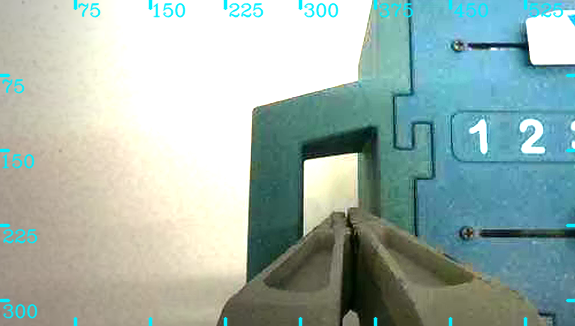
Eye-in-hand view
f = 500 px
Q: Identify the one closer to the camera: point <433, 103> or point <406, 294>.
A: point <406, 294>
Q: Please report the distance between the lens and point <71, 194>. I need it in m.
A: 0.24 m
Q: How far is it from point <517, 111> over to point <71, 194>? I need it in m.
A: 0.19 m
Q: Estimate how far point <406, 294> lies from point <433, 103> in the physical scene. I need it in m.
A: 0.08 m
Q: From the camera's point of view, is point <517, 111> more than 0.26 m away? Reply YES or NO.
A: NO
